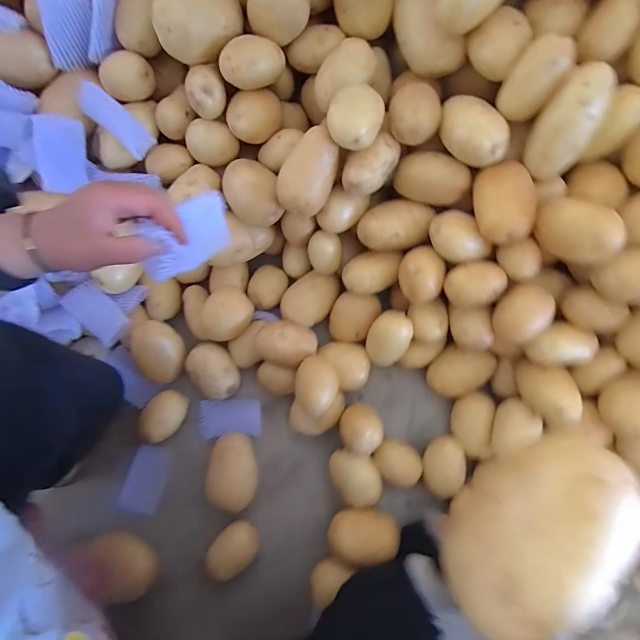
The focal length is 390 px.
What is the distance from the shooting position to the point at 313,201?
51.9 cm

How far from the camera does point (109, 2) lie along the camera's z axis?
50.0 cm

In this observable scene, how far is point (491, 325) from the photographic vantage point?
21.99 inches

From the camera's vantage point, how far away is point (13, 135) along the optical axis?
1.807 ft

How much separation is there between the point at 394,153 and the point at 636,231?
327 mm

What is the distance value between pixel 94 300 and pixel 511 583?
2.113ft

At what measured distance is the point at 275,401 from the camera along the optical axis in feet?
2.20

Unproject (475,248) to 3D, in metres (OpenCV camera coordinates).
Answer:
(0.215, -0.099, 0.537)

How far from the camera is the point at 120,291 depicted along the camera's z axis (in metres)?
0.63

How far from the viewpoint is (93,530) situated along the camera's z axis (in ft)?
1.98

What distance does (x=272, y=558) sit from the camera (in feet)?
2.05

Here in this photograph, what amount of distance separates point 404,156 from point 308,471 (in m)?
0.52

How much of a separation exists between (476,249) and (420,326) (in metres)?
0.14

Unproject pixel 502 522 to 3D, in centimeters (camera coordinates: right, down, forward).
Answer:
(10.6, 11.7, 22.6)

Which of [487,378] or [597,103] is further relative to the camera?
[487,378]

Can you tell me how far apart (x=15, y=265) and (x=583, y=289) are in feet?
2.18

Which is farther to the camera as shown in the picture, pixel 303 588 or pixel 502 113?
pixel 303 588

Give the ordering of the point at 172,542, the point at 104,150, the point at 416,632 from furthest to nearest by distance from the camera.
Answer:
the point at 172,542
the point at 104,150
the point at 416,632

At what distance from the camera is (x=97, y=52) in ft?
1.83

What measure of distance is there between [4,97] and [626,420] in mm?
974

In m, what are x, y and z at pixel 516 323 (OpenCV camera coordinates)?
(0.273, 0.005, 0.541)

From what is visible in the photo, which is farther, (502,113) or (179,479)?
(179,479)

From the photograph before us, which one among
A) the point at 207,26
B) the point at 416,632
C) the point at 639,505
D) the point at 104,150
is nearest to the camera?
the point at 639,505
